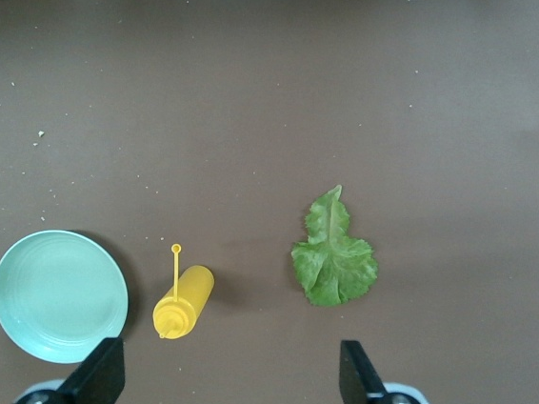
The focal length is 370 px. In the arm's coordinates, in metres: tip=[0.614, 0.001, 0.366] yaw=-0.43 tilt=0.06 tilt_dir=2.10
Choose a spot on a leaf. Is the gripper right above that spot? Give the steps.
Leaf: at (336, 267)
Going straight down, the gripper lands at: (261, 234)
Offset right in the image ~ 0.106 m
Offset up in the image ~ -0.047 m
Image right, in the arm's axes = (cos(yaw), sin(yaw)) = (cos(-0.43), sin(-0.43)) = (0.909, -0.417)
Image up, in the arm's axes = (-sin(yaw), cos(yaw)) = (0.417, 0.909)
Move = offset right * image right + offset up * image up = 0.106 * (0.909, -0.417) + (-0.047) * (0.417, 0.909) = (0.077, -0.087) m
Target = tip + move = (0.614, 0.001) + (0.077, -0.087) = (0.691, -0.086) m
Length of the move = sqrt(0.077**2 + (-0.087)**2) = 0.116 m
Lined up (within 0.02 m)? 0.116 >= 0.02, so no
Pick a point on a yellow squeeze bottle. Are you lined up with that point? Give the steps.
Yellow squeeze bottle: at (177, 312)
Going straight down, the gripper lands at: (261, 234)
Offset right in the image ~ -0.085 m
Offset up in the image ~ -0.061 m
Image right, in the arm's axes = (cos(yaw), sin(yaw)) = (cos(-0.43), sin(-0.43)) = (0.909, -0.417)
Image up, in the arm's axes = (-sin(yaw), cos(yaw)) = (0.417, 0.909)
Move = offset right * image right + offset up * image up = -0.085 * (0.909, -0.417) + (-0.061) * (0.417, 0.909) = (-0.103, -0.020) m
Target = tip + move = (0.614, 0.001) + (-0.103, -0.020) = (0.511, -0.019) m
Length of the move = sqrt((-0.103)**2 + (-0.020)**2) = 0.105 m
Lined up (within 0.02 m)? 0.105 >= 0.02, so no
